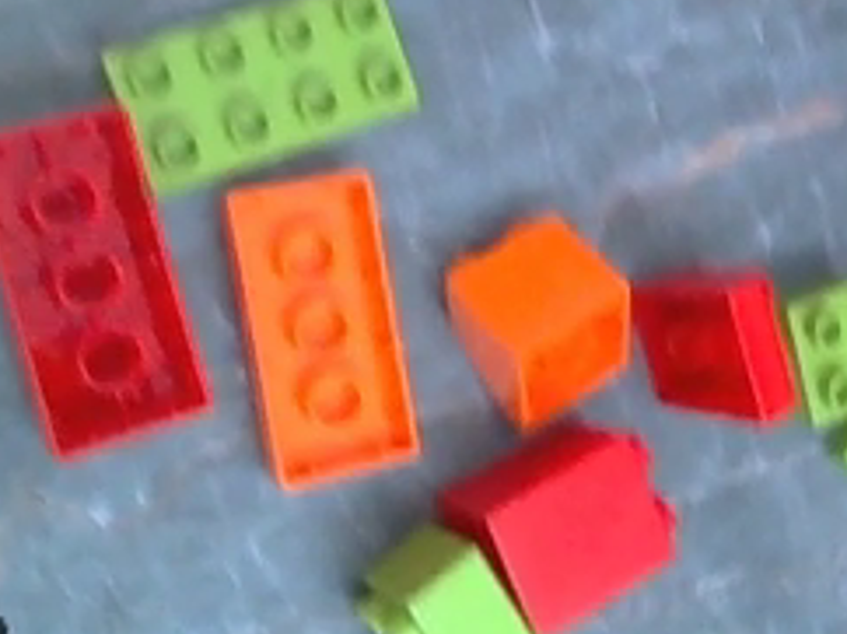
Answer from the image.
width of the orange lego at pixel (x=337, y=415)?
The orange lego at pixel (x=337, y=415) is approximately 3.2 cm in width.

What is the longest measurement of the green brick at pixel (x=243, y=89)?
The estimate for the length of the green brick at pixel (x=243, y=89) is 6.1 cm.

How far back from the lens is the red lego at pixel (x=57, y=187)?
From the look of it, the red lego at pixel (x=57, y=187) is 26.9 cm from the camera.

